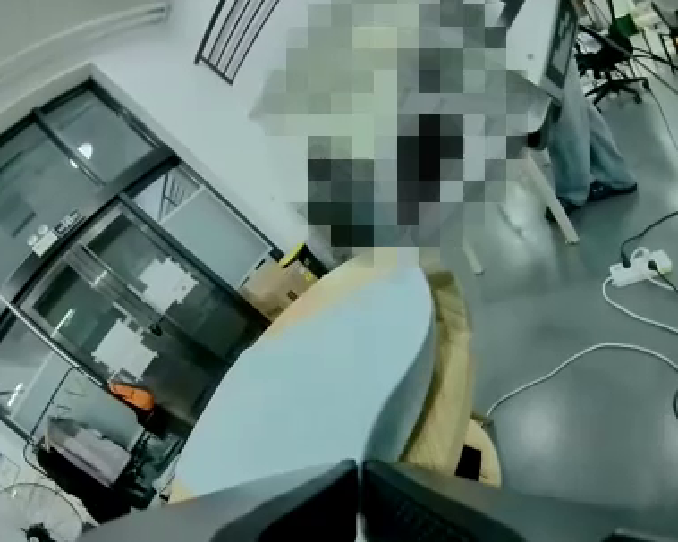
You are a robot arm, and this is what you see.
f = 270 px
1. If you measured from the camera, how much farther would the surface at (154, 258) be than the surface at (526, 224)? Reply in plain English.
Seen from the camera, the surface at (154, 258) lies further off than the surface at (526, 224) by about 1.50 meters.
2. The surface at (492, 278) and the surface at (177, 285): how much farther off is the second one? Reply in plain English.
From the viewpoint, the surface at (177, 285) is farther than the surface at (492, 278) by approximately 1.66 meters.
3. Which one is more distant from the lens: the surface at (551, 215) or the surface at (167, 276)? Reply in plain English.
When the surface at (551, 215) and the surface at (167, 276) are compared by camera distance, the farther is the surface at (167, 276).
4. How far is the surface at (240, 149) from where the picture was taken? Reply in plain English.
Seen from the camera, the surface at (240, 149) lies at a depth of 3.58 meters.
